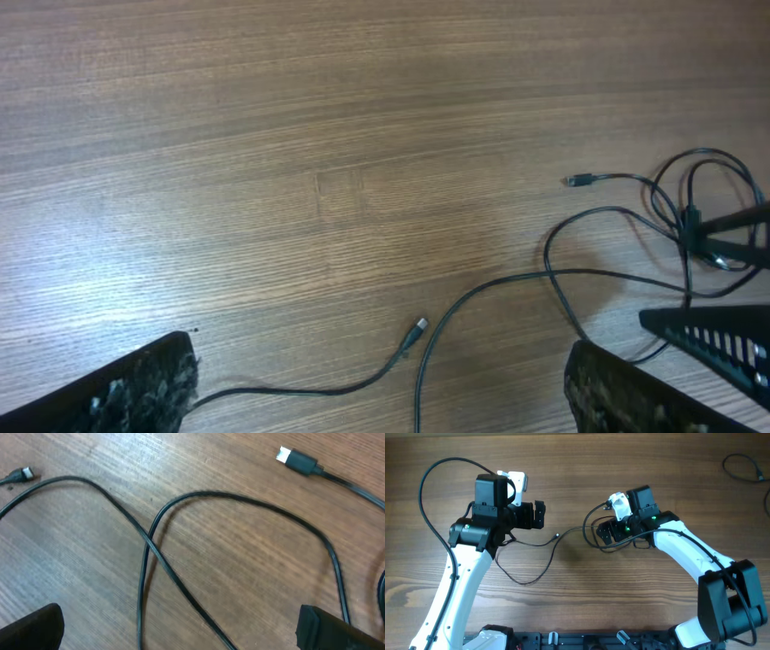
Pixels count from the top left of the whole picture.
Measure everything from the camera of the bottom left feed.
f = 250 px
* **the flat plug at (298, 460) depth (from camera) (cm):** 14.5
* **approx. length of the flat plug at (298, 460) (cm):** 2.8
